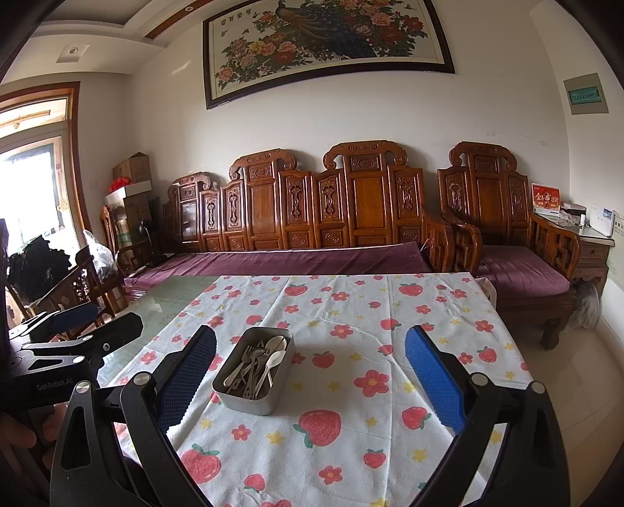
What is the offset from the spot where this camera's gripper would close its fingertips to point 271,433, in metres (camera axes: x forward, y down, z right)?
(0.213, 0.263, -0.070)

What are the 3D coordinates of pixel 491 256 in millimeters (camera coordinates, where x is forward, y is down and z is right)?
(1020, -38, 969)

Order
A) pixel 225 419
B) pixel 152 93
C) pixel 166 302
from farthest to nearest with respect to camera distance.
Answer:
pixel 152 93, pixel 166 302, pixel 225 419

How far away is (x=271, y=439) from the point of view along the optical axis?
330 millimetres

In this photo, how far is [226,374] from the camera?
1.460 feet

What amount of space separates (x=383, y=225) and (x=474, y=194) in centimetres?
63.8

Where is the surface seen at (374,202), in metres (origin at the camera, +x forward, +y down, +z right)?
(1.396, -0.371, 0.389)

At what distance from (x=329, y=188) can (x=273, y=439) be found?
4.545 ft

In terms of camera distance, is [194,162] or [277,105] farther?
[194,162]

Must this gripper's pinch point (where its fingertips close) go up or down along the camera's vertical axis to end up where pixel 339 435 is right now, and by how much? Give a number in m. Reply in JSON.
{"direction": "down", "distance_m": 0.253}

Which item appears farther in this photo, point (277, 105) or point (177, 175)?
point (177, 175)

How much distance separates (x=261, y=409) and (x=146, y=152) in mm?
2492

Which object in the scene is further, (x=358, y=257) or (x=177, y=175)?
(x=177, y=175)

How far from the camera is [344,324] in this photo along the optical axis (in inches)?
24.31

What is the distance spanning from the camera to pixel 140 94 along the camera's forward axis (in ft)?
5.11

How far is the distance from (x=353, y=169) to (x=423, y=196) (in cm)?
46.7

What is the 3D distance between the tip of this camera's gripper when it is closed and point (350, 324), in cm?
51.2

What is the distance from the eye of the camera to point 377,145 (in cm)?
130.5

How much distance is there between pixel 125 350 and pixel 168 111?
2.07 meters

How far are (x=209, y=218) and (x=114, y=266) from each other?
3.111ft

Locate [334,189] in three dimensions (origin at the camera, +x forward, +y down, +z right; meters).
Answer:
(1.456, -0.463, 0.147)

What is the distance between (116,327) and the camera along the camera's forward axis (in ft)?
0.37

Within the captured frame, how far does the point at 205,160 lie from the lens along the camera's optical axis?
1.67 meters

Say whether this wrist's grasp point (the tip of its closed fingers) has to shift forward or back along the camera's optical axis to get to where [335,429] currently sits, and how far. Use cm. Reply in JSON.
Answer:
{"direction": "forward", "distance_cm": 20.9}

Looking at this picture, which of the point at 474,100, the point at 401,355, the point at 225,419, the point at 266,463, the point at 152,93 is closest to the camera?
the point at 266,463

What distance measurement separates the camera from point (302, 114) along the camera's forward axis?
54.54 inches

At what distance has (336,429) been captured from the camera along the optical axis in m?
0.34
